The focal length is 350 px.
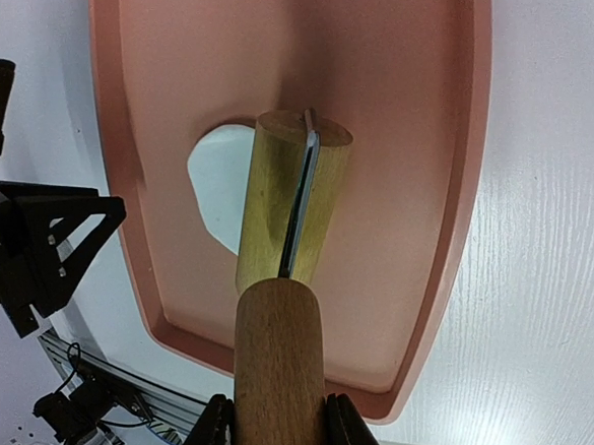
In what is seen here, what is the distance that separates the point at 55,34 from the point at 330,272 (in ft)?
1.049

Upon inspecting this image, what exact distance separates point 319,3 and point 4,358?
0.723m

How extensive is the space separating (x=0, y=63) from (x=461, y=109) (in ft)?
0.771

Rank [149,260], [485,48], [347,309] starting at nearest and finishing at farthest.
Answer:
[485,48], [347,309], [149,260]

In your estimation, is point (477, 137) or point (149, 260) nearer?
point (477, 137)

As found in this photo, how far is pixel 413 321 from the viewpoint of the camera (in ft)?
0.656

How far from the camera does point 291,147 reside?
0.128m

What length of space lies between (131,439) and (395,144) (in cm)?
77.4

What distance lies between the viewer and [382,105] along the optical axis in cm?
16.2

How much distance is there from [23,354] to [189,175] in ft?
1.969

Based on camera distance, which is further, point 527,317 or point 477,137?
point 527,317

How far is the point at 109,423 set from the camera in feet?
1.571

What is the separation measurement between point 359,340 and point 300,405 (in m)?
0.154

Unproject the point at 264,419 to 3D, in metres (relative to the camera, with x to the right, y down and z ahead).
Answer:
(-0.007, 0.046, 0.074)

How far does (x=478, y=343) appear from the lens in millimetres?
199

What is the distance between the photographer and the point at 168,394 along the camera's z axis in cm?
40.1

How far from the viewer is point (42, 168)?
323 mm

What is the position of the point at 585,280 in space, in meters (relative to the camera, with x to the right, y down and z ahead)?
(0.169, 0.032, 0.155)

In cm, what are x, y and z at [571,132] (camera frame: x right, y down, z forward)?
(13.6, -4.5, 13.3)

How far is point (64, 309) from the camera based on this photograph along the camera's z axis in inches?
17.87

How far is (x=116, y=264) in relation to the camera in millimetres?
322

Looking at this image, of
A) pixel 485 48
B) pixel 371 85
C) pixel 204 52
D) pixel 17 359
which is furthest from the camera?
pixel 17 359
